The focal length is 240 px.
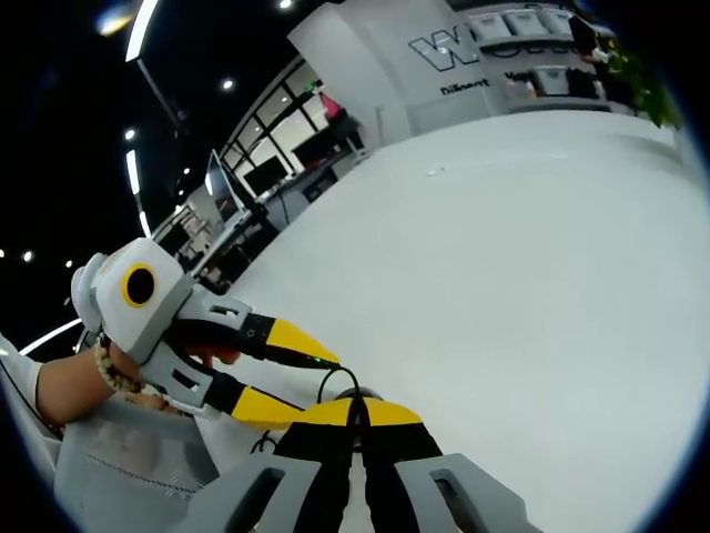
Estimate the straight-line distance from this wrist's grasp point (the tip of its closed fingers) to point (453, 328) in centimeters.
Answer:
8.3

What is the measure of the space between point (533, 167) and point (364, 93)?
7.164 ft

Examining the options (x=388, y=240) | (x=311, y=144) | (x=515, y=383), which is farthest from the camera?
(x=311, y=144)

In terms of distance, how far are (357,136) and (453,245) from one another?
2370mm

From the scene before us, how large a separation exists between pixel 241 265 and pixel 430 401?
320.6cm

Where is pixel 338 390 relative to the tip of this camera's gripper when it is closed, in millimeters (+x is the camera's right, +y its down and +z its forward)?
(-19, 25, 49)

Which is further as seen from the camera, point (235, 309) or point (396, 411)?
point (235, 309)

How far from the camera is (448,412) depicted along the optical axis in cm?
12.0

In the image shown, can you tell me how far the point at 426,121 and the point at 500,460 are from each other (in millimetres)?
1251

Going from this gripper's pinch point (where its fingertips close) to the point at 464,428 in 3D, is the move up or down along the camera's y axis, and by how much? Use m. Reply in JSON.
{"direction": "down", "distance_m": 0.023}

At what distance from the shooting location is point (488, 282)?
174 mm

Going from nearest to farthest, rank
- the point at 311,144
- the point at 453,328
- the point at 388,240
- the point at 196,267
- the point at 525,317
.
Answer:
the point at 525,317, the point at 453,328, the point at 388,240, the point at 196,267, the point at 311,144

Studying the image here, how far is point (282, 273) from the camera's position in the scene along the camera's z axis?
42.4 cm

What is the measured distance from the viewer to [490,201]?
253 mm

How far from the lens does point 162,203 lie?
10.148 ft

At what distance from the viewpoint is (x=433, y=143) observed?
644mm

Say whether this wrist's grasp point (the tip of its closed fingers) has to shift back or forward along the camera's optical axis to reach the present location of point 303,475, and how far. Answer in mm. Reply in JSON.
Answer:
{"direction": "back", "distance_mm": 82}

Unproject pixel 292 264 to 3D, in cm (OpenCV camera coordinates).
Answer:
(-12.3, -3.4, 42.9)

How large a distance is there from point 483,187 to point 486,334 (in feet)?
0.815

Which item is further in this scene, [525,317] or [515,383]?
[525,317]

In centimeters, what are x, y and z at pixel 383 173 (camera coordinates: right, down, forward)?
(7.2, -30.9, 61.1)

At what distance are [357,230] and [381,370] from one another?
0.876ft

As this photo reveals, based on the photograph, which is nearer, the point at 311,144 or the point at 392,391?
the point at 392,391

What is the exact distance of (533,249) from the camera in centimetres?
16.8

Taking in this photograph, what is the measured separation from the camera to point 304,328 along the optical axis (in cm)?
26.1

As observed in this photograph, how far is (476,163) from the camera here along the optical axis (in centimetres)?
36.5

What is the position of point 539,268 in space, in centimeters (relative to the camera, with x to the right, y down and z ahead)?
(15.2, -1.2, 15.2)
